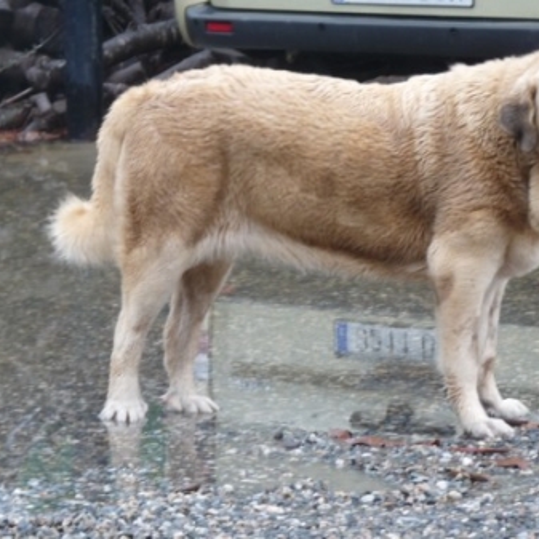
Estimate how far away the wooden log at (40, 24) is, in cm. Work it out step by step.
Edge pixels: (42, 4), (43, 50)
Real size: about 27.7 cm
Size in pixels = sqrt((43 - 42)^2 + (50 - 4)^2) = 46 px
Focal length: about 1880 px
Depth = focal length * real size / size in pixels = 1880 * 27.7 / 46 = 1132.1 cm
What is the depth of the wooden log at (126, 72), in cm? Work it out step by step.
Edge pixels: (106, 82), (143, 65)
Real size: about 23.7 cm
Size in pixels = sqrt((143 - 106)^2 + (82 - 65)^2) = 41 px
Depth = focal length * real size / size in pixels = 1880 * 23.7 / 41 = 1086.7 cm
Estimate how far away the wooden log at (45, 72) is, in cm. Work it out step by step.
Edge pixels: (25, 72), (64, 72)
Real size: about 22.9 cm
Size in pixels = 64 - 25 = 39 px
Depth = focal length * real size / size in pixels = 1880 * 22.9 / 39 = 1103.9 cm
